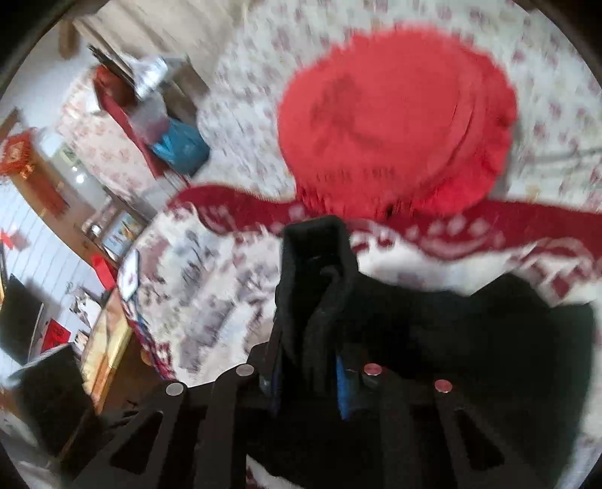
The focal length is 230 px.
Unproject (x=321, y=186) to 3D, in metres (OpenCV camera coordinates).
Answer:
(0.030, -0.131, 0.358)

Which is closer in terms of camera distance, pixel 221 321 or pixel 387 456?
pixel 387 456

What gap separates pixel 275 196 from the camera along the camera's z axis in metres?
0.56

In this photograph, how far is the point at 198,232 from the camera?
0.53 metres

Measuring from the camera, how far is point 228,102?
588mm

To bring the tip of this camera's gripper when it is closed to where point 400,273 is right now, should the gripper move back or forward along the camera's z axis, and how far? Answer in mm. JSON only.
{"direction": "forward", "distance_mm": 94}

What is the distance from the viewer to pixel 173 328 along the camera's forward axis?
421 mm

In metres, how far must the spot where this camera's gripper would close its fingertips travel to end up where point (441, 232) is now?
0.20

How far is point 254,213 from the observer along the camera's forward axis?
538mm

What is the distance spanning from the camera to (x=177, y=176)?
1.22 metres

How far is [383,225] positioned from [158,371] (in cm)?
55.2

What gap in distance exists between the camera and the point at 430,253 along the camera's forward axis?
8.69 inches

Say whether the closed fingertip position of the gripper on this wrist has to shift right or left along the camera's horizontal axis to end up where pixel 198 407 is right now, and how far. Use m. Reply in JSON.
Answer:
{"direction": "left", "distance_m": 0.037}

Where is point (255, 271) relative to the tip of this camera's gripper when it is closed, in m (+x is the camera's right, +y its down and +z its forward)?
(-0.074, -0.029, 0.224)

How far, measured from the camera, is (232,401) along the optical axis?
0.06 metres

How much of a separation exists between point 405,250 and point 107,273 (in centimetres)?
169.9

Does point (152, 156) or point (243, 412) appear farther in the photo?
point (152, 156)

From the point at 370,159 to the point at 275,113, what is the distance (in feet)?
1.25

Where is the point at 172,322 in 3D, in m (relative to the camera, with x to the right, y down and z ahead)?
(-0.282, 0.120, 0.438)

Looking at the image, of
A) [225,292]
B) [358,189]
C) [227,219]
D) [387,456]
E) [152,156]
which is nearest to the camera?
[387,456]

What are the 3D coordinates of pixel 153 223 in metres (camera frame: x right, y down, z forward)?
(-0.521, -0.151, 0.678)

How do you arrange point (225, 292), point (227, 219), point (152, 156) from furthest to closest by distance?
point (152, 156) > point (227, 219) > point (225, 292)

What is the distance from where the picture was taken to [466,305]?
132 millimetres

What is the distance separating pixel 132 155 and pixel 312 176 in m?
1.40

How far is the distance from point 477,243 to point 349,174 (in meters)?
0.19

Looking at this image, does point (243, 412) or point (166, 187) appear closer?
point (243, 412)
